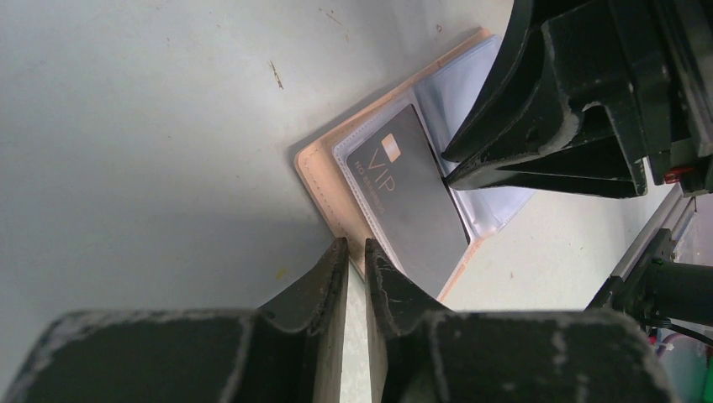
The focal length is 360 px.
The Euclidean distance from the gripper fingertips to the black card @ 392,161 is 4.1 centimetres.
